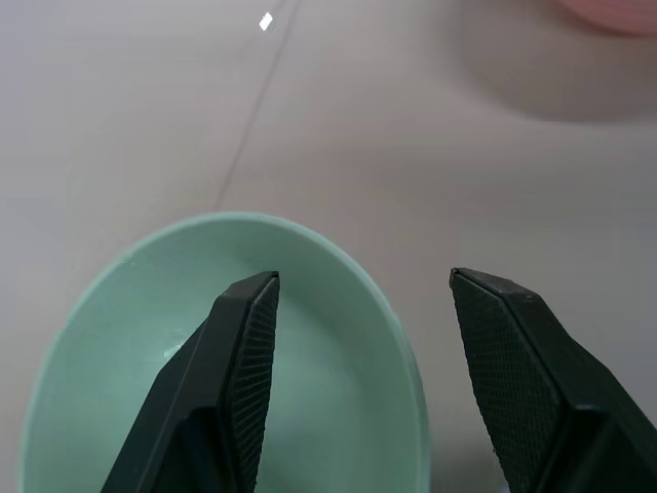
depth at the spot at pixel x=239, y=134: 23.8 centimetres
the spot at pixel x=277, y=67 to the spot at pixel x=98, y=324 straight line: 17.6 centimetres
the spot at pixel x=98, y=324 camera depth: 15.0 centimetres
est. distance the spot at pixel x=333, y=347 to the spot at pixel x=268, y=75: 18.0 centimetres
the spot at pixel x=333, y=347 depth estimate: 13.6 centimetres
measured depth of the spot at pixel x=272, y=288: 9.1 centimetres
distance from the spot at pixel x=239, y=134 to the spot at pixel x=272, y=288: 17.0 centimetres
